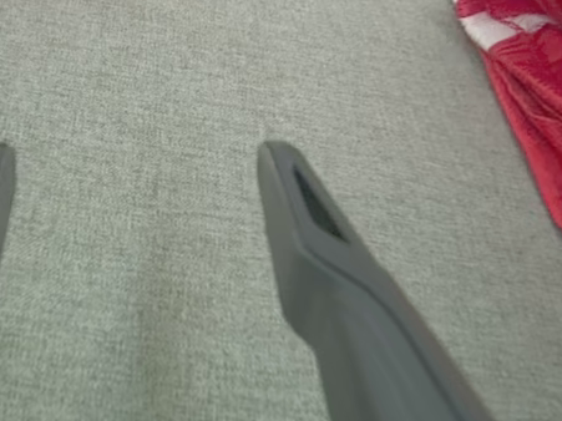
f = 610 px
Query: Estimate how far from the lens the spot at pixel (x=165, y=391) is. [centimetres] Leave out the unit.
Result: 14.4
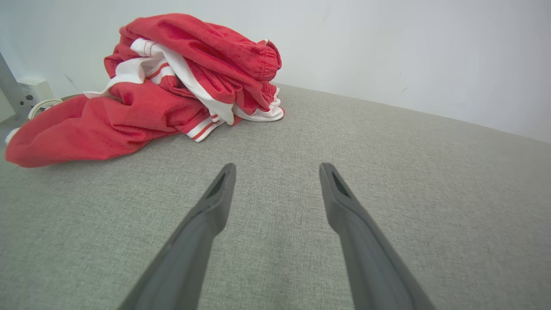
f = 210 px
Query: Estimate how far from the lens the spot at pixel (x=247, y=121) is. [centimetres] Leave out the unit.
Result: 26.6
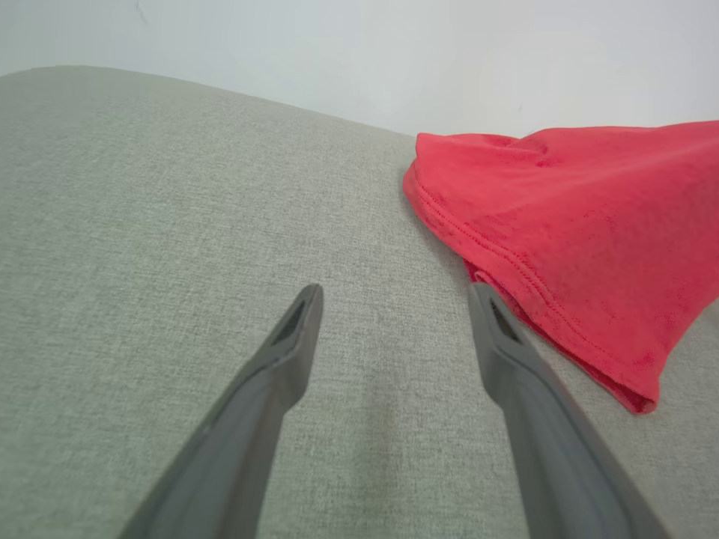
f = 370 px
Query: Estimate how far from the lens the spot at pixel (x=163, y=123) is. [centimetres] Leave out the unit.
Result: 27.3
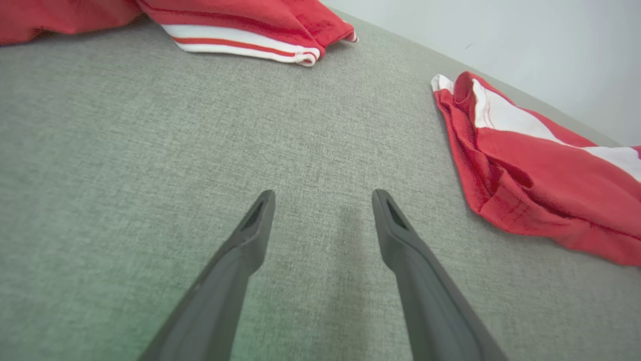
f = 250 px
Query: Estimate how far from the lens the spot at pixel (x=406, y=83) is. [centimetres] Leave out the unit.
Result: 20.2
